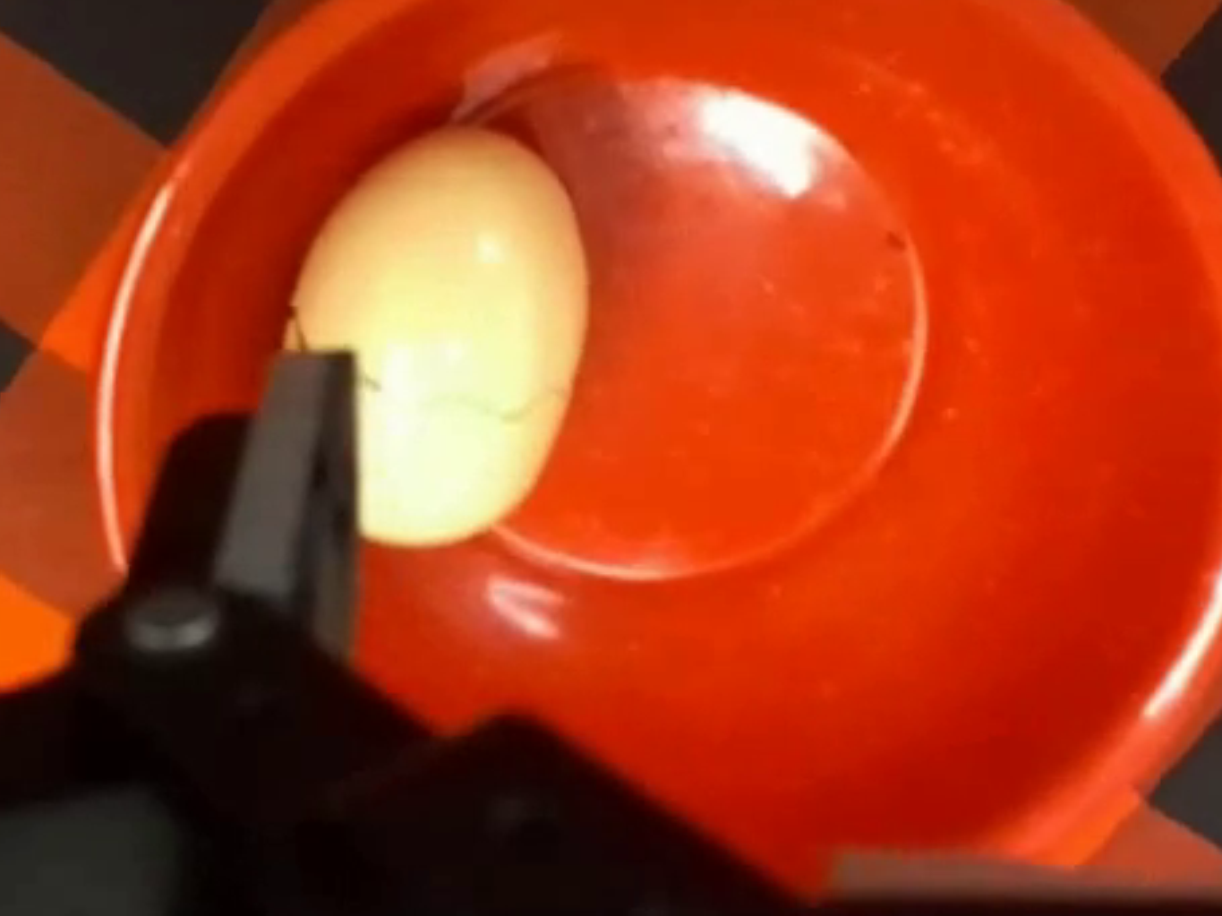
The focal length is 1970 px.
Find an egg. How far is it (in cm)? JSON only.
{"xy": [457, 307], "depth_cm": 28.7}
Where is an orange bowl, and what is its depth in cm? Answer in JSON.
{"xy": [1051, 307], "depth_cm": 30.5}
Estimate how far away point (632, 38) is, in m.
0.304
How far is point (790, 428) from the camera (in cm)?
33.2
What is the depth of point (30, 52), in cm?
32.1
